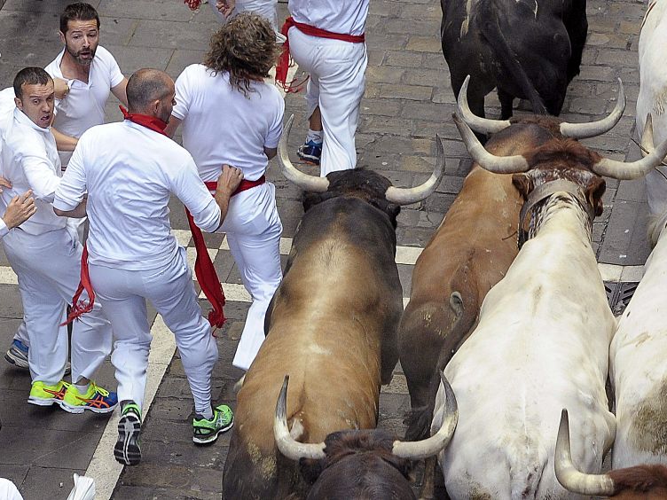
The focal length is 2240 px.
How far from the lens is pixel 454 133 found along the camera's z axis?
2061 centimetres

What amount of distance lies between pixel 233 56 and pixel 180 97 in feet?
1.82

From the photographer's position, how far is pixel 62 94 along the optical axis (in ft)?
48.5

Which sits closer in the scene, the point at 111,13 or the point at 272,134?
the point at 272,134

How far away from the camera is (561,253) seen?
11442 millimetres

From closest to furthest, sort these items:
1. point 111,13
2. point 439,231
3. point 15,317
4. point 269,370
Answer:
point 269,370 → point 439,231 → point 15,317 → point 111,13

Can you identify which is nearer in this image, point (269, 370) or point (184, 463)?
point (269, 370)

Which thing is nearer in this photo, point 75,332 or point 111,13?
point 75,332

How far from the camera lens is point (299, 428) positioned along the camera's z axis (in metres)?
10.6

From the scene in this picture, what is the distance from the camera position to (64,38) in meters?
14.7

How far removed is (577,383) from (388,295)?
325 cm

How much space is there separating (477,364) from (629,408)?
2.44 ft

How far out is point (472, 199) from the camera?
14.0 meters

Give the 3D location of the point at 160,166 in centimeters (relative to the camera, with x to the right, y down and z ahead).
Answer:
(-98, -48, 1281)

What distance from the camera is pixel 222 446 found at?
14706 millimetres

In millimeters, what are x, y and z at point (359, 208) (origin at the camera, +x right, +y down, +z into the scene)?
(159, -250, 13617)

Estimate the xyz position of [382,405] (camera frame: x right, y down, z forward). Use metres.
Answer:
(0.34, 1.06, 15.29)

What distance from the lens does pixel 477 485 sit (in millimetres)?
9936

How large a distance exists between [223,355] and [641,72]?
11.9ft

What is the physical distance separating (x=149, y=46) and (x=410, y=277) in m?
6.36

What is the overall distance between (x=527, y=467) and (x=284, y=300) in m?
3.44

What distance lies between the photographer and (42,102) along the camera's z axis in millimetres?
13568

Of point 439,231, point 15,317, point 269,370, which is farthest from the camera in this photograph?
point 15,317
